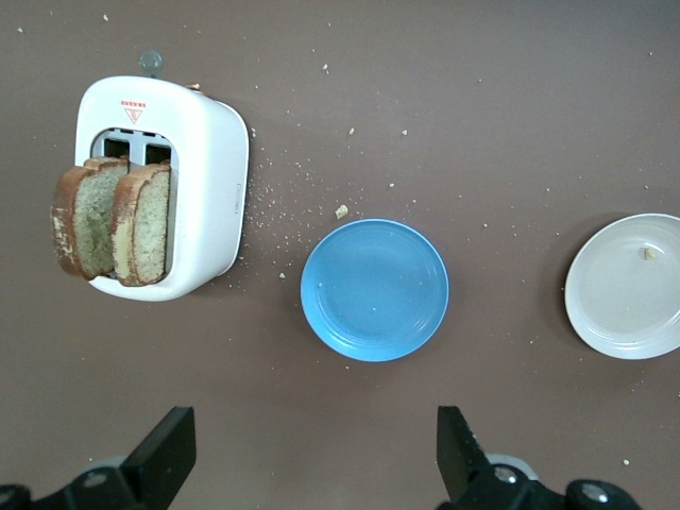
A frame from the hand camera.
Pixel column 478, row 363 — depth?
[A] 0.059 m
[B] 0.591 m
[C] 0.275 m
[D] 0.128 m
[B] 0.591 m
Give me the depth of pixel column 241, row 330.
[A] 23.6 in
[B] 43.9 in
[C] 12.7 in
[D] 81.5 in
[A] 23.6 in
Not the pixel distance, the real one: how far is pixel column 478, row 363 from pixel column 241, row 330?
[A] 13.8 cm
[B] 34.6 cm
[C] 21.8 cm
[B] 34.6 cm
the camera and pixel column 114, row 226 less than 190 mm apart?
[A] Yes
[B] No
[B] No
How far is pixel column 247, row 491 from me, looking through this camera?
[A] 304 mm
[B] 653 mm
[B] 653 mm
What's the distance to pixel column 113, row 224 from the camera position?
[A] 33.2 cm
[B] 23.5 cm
[A] 33.2 cm
